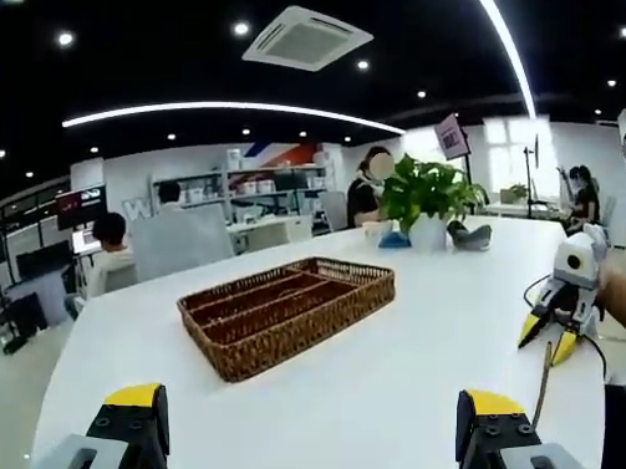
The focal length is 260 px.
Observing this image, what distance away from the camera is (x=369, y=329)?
0.365 m

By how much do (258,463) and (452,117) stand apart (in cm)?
225.6

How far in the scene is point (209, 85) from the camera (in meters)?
2.995

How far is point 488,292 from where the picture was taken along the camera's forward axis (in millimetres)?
416

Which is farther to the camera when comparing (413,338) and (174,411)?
(413,338)

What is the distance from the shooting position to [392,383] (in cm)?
23.7

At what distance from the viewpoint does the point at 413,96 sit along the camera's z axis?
404.1cm

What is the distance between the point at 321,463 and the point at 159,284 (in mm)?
821

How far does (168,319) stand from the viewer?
475 mm

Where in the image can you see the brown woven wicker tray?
(286,315)

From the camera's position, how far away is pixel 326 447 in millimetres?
165

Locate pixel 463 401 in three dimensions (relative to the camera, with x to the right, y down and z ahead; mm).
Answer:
(65, 69, 82)

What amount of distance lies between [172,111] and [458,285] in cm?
460.0

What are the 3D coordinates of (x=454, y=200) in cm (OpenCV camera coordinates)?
(43.1, -11.2, 72.0)

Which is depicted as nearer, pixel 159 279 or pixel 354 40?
pixel 159 279

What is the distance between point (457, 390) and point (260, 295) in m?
0.367

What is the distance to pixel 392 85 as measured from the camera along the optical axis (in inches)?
143.90

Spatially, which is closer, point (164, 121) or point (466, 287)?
point (466, 287)
